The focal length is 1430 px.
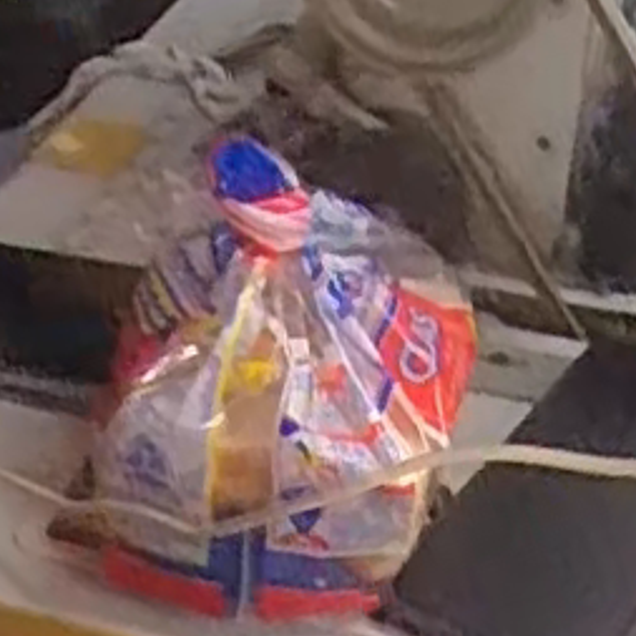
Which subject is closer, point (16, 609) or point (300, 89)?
point (16, 609)

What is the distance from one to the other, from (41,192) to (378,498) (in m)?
0.27

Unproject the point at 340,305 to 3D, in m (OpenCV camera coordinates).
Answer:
(0.007, -0.004, 0.454)

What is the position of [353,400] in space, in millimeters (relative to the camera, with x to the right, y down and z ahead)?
(11, 26, 439)

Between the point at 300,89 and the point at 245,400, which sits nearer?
the point at 245,400

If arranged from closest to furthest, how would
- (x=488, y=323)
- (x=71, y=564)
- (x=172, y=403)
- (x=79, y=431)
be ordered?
1. (x=172, y=403)
2. (x=71, y=564)
3. (x=79, y=431)
4. (x=488, y=323)

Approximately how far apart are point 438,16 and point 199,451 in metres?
0.19

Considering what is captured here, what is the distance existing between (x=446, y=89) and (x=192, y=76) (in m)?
0.22

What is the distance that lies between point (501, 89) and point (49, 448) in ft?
0.72

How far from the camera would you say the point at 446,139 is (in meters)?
0.57

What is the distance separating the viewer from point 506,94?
554mm

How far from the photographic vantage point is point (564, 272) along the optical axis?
0.62 meters

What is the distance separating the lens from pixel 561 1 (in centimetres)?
53.0

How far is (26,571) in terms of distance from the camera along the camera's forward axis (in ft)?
1.59

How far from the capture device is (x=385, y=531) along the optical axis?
1.437 ft

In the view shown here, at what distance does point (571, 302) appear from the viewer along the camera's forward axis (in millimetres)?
602

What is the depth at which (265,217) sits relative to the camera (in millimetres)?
445

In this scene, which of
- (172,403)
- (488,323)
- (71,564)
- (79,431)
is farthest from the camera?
(488,323)

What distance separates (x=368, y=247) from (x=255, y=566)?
0.11 m

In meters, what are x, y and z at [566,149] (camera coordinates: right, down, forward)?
(0.104, -0.070, 0.608)

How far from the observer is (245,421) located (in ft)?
1.45

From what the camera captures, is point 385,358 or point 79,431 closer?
point 385,358

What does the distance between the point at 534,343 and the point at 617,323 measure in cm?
3.7
